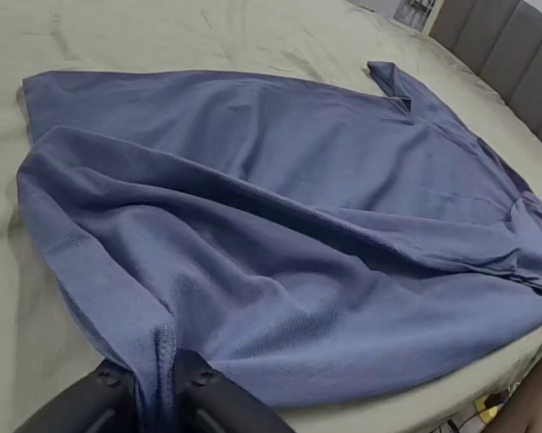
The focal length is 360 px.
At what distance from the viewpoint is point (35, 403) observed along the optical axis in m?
0.11

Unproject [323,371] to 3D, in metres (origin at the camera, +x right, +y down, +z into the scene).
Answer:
(0.028, 0.072, 0.162)

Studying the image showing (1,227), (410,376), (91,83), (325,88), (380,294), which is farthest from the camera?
(325,88)

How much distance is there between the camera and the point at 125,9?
395 millimetres

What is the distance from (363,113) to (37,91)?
0.34 m

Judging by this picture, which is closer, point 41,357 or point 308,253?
point 41,357

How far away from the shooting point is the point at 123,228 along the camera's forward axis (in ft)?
0.53

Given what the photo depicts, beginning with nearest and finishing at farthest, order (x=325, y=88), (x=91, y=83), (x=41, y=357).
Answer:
(x=41, y=357)
(x=91, y=83)
(x=325, y=88)

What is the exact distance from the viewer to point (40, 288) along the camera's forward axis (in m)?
0.14

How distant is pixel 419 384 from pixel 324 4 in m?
0.98

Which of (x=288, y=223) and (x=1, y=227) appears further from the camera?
(x=288, y=223)

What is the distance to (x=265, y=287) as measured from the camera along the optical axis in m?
0.18

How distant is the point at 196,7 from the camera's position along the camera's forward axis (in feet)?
1.60

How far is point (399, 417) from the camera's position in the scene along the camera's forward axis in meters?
0.17

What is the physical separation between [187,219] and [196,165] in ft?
0.12

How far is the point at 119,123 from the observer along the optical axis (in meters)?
0.23

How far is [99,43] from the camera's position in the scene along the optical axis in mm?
312

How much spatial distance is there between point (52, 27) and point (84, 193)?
0.909 ft

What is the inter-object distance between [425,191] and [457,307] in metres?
0.14

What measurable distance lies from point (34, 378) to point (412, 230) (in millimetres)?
259

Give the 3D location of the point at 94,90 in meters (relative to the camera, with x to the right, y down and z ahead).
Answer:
(-0.134, -0.100, 0.246)

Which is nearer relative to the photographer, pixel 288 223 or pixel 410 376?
pixel 410 376

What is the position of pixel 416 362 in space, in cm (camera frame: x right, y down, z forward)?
(8.7, 8.0, 18.9)
